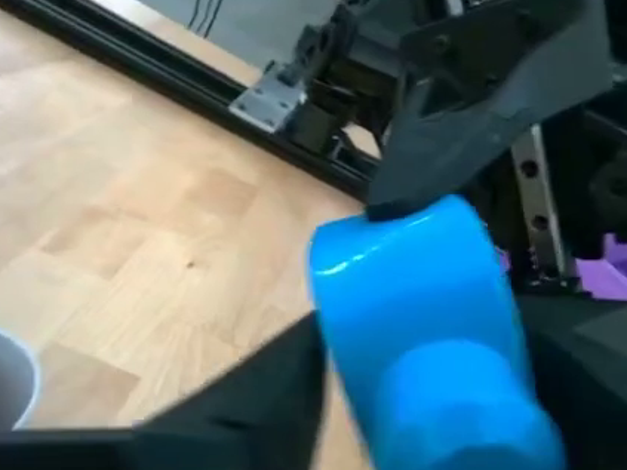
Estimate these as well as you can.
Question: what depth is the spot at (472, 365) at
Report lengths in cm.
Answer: 7.4 centimetres.

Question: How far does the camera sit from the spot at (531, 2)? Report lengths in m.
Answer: 0.115 metres.

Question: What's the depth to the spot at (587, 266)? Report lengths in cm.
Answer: 32.1 centimetres.

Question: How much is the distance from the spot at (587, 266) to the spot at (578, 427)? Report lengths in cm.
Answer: 29.2 centimetres.

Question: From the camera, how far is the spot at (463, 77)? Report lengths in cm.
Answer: 13.4 centimetres.

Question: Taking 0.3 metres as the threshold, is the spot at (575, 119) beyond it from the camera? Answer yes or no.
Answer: No.

